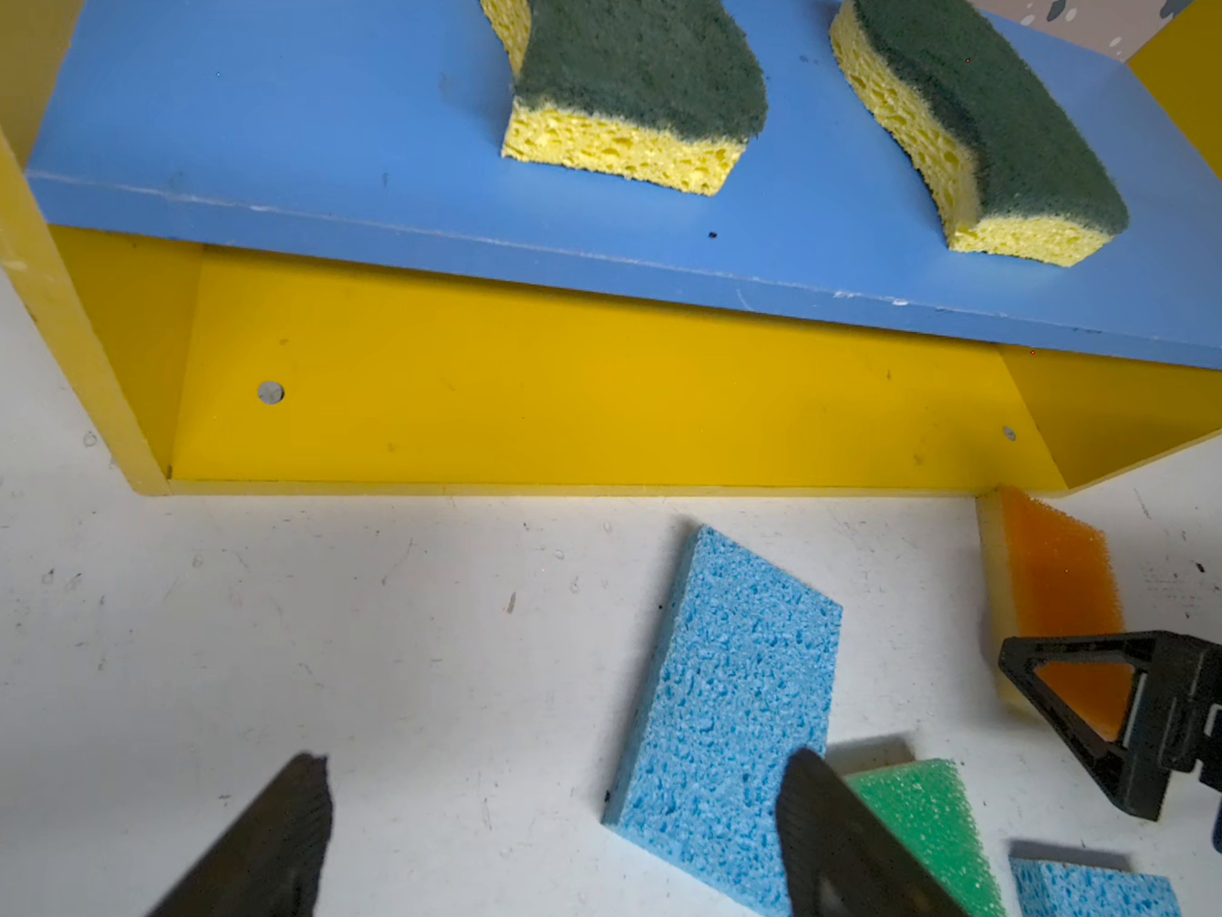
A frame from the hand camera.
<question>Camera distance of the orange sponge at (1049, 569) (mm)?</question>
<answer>around 335 millimeters</answer>
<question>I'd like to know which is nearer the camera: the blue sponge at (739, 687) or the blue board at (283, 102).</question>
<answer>the blue board</answer>
